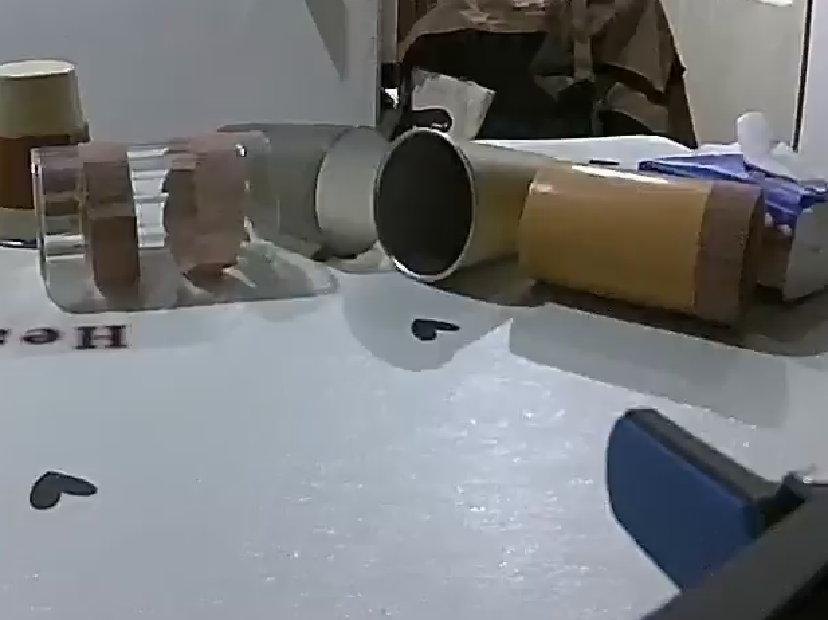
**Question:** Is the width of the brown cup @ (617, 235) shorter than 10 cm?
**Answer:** Yes.

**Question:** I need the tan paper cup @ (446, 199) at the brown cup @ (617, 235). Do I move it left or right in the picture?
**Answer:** Right.

